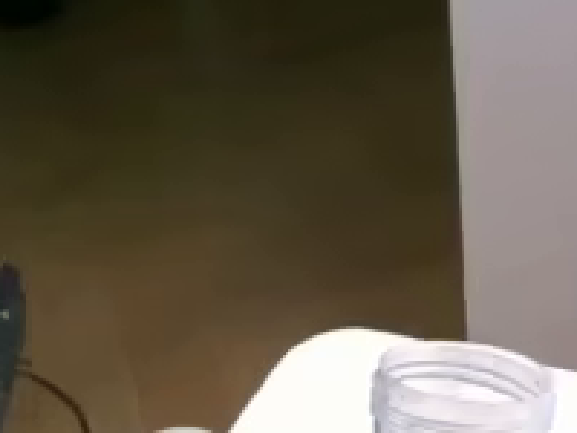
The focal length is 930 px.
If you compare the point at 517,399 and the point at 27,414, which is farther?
the point at 27,414

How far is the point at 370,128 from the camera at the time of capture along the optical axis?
2.046 metres

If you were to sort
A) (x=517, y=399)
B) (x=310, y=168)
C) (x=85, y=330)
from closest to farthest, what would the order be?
1. (x=517, y=399)
2. (x=85, y=330)
3. (x=310, y=168)

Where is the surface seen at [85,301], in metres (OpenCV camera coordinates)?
(-0.375, 0.159, 1.716)

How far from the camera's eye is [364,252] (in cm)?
169.4

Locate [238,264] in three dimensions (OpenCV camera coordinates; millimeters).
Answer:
(-93, 91, 1728)

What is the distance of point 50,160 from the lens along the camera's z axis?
86.17 inches

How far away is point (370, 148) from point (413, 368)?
6.029 ft

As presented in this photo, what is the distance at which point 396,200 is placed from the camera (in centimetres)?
181.0

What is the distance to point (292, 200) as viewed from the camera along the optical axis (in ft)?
6.146

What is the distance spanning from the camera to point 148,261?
1787 mm

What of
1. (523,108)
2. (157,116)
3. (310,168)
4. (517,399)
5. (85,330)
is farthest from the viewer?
(157,116)

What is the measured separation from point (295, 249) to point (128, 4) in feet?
4.618

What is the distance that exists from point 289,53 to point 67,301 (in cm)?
98.3

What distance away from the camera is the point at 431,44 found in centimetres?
231.6

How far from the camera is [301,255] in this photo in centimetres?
171.9

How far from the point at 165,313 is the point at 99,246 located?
283 millimetres

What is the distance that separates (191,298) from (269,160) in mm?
456

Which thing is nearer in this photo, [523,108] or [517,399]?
[517,399]

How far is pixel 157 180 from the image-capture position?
202.8 cm

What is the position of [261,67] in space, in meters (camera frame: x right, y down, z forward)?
(-0.068, -0.360, 2.372)

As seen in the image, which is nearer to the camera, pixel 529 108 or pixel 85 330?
pixel 529 108

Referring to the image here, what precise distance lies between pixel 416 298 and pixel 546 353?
436 millimetres
